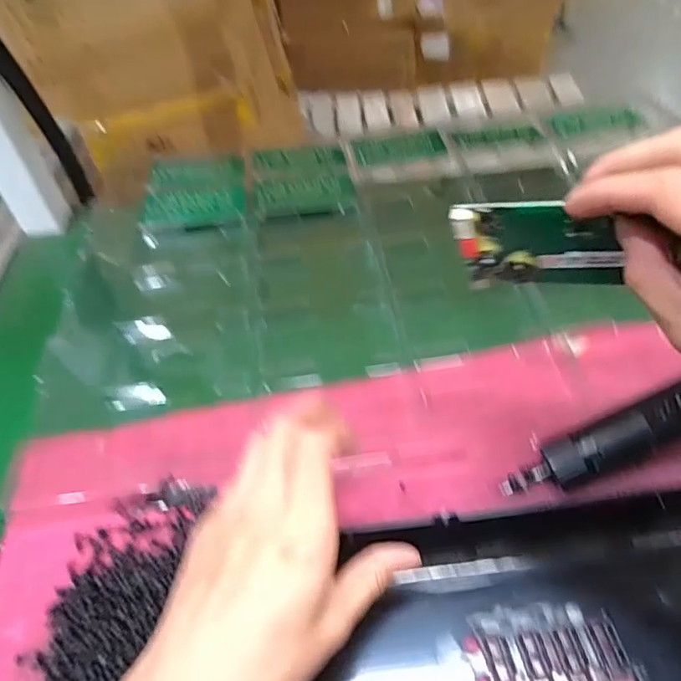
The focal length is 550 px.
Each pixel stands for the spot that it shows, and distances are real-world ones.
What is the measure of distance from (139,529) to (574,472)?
0.28 meters

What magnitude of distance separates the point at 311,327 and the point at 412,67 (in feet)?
6.59

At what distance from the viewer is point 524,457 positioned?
0.37 m

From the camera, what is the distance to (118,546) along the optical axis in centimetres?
34.8

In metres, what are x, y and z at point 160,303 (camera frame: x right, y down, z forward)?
(-0.159, -0.033, 0.484)

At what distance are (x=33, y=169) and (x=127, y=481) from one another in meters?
0.34

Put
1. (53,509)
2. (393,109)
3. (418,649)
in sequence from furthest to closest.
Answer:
(393,109) > (53,509) > (418,649)

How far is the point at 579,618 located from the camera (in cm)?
30.5

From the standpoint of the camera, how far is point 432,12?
6.653 ft

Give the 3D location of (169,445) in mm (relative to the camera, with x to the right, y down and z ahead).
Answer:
(-123, 76, 397)

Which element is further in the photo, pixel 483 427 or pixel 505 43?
pixel 505 43

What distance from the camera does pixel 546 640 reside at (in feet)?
0.98

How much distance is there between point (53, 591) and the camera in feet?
1.07

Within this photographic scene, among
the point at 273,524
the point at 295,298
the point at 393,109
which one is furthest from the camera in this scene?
the point at 393,109

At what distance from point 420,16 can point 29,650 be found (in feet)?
7.44

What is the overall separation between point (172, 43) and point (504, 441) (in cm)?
82.8

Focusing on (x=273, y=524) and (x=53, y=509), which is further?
(x=53, y=509)

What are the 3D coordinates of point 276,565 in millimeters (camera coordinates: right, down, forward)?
(-27, 97, 236)

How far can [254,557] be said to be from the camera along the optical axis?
9.48 inches

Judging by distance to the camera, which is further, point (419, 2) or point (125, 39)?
point (419, 2)

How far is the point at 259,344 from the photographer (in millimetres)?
451

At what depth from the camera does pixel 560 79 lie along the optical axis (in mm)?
2022

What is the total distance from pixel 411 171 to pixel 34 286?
40.2 centimetres
